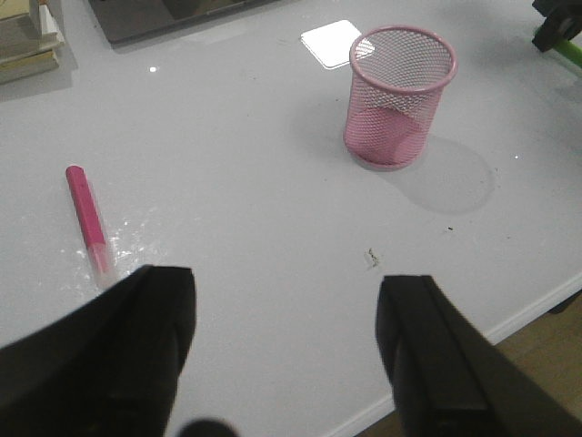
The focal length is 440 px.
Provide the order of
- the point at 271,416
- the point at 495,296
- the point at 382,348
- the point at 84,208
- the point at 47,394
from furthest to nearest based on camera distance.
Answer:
1. the point at 84,208
2. the point at 495,296
3. the point at 271,416
4. the point at 382,348
5. the point at 47,394

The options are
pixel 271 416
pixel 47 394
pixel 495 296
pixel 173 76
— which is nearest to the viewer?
pixel 47 394

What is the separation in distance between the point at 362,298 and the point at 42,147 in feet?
1.144

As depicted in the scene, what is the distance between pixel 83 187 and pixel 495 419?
40.7 cm

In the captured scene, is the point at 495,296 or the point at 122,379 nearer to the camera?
the point at 122,379

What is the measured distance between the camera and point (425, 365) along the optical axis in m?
0.081

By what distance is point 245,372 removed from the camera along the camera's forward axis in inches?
12.69

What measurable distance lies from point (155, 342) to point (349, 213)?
12.92 inches

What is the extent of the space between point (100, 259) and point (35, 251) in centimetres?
5.9

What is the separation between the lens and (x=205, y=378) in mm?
320

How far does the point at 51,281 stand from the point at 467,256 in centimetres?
34.4

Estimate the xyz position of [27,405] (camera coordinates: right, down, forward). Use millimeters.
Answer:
(-37, 29, 63)

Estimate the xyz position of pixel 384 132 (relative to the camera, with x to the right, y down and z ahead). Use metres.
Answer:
(0.082, -0.058, 0.397)

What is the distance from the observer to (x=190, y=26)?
22.44 inches

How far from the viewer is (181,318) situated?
10.0cm

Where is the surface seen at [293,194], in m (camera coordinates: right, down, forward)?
(0.001, -0.004, 0.415)

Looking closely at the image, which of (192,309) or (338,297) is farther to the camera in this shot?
(338,297)

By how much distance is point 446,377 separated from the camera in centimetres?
7.8

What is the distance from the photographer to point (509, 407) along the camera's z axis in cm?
7.0

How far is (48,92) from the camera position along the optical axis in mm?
501

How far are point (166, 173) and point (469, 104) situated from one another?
0.326m

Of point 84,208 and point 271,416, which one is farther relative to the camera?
point 84,208

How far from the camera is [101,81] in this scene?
0.511m
